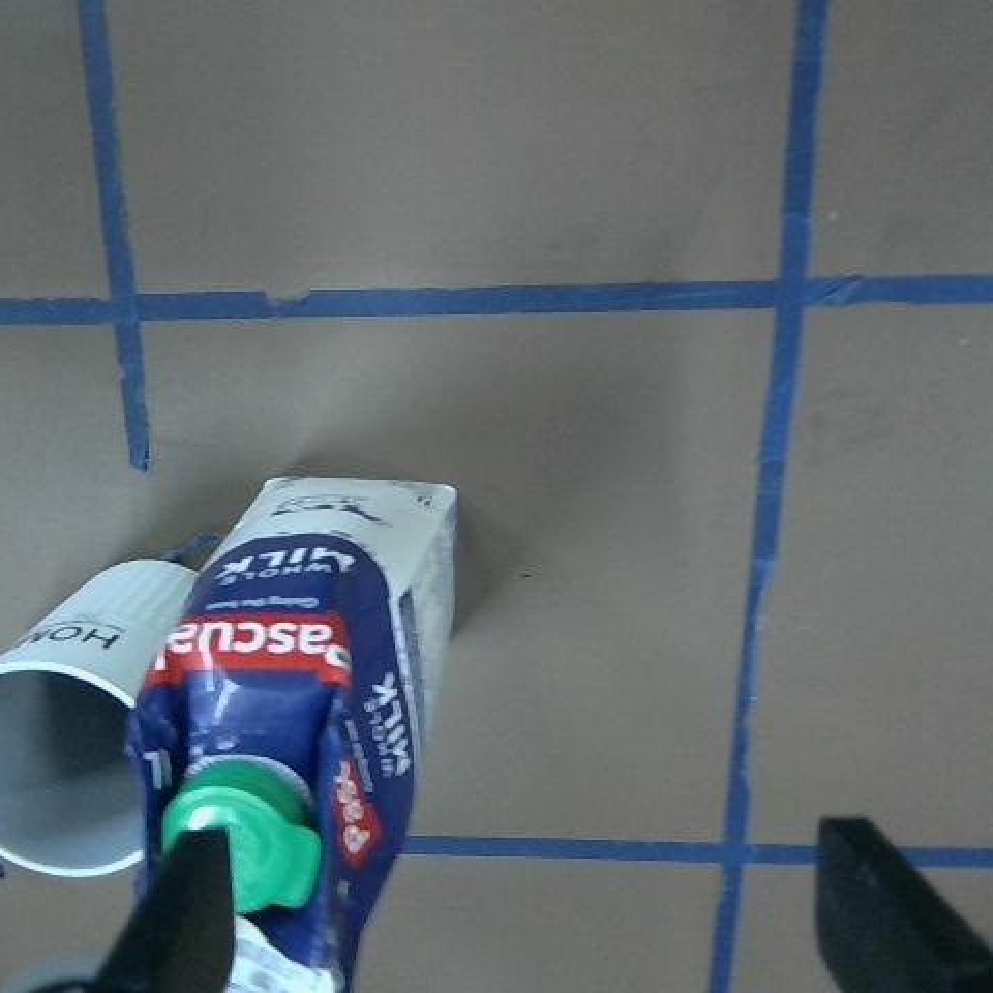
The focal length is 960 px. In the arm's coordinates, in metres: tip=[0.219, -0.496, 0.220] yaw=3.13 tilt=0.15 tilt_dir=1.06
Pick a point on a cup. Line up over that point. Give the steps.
Cup: at (21, 754)
Where the gripper would land: (519, 506)
Offset right in the image ~ -0.184 m
Offset up in the image ~ -0.080 m
Image right, in the arm's axes = (cos(yaw), sin(yaw)) = (cos(3.13), sin(3.13)) = (-1.000, 0.012)
Image up, in the arm's axes = (-sin(yaw), cos(yaw)) = (-0.012, -1.000)
Move = offset right * image right + offset up * image up = -0.184 * (-1.000, 0.012) + (-0.080) * (-0.012, -1.000) = (0.185, 0.078) m
New position = tip + move = (0.219, -0.496) + (0.185, 0.078) = (0.404, -0.418) m
Distance to move = sqrt(0.185**2 + 0.078**2) = 0.201 m
Lined up before moving (within 0.02 m)? 0.201 >= 0.02, so no
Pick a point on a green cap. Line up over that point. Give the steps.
Green cap: at (238, 795)
Where the gripper would land: (519, 506)
Offset right in the image ~ -0.058 m
Offset up in the image ~ -0.012 m
Image right, in the arm's axes = (cos(yaw), sin(yaw)) = (cos(3.13), sin(3.13)) = (-1.000, 0.012)
Image up, in the arm's axes = (-sin(yaw), cos(yaw)) = (-0.012, -1.000)
Move = offset right * image right + offset up * image up = -0.058 * (-1.000, 0.012) + (-0.012) * (-0.012, -1.000) = (0.058, 0.011) m
New position = tip + move = (0.219, -0.496) + (0.058, 0.011) = (0.277, -0.485) m
Distance to move = sqrt(0.058**2 + 0.011**2) = 0.059 m
Lined up before moving (within 0.02 m)? 0.059 >= 0.02, so no
